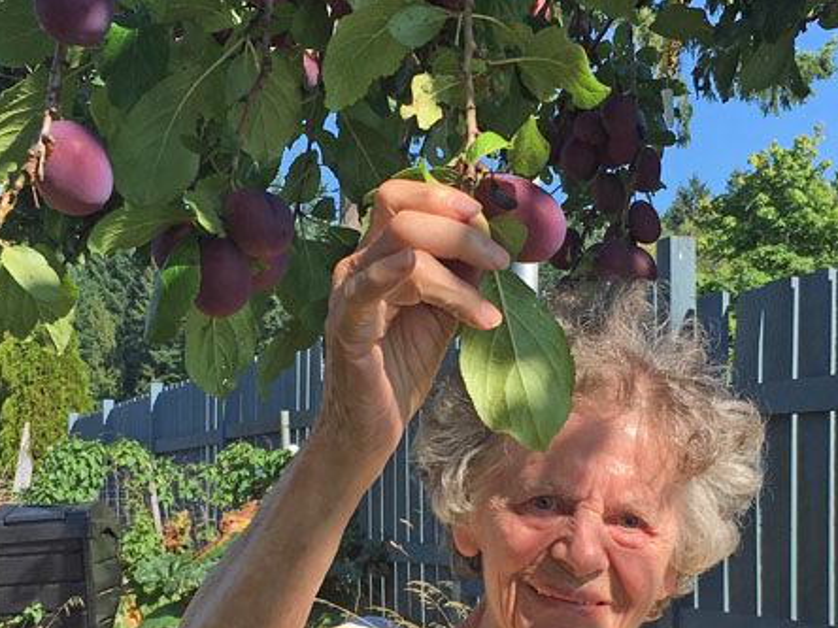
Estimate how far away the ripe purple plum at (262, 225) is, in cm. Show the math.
Edge pixels: (258, 189), (258, 261)
Physical span ≈ 4.8 cm
Span in pixels = 261 - 189 = 72 px
Focal length ≈ 1440 px
Depth = focal length × physical span / span in pixels = 1440 × 4.8 / 72 = 96.0 cm
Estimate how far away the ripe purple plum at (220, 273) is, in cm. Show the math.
Edge pixels: (223, 236), (223, 319)
Physical span ≈ 5.4 cm
Span in pixels = 319 - 236 = 83 px
Depth = focal length × physical span / span in pixels = 1440 × 5.4 / 83 = 93.7 cm
